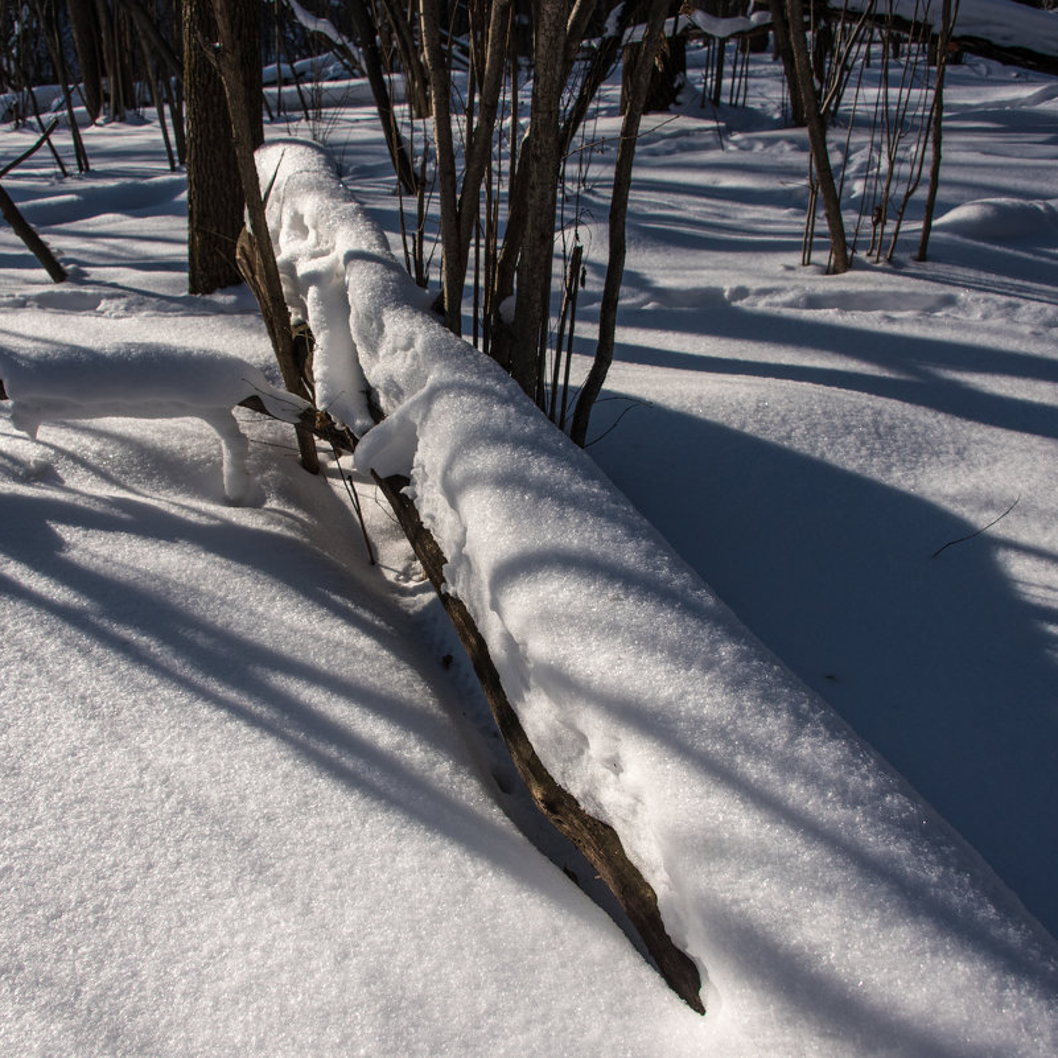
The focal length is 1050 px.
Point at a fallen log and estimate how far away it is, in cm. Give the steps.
Pixel: (539, 778)
Endpoints: (377, 478), (696, 1011)
Span in pixels = √((696 − 377)² + (1011 − 478)²) = 621 px
Real span ≈ 137.3 cm
Distance = focal length × real span ÷ span in pixels = 1050 × 137.3 ÷ 621 = 232.1 cm
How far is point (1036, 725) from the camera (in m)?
2.838
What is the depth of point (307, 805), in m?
2.440
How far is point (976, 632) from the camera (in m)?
3.176
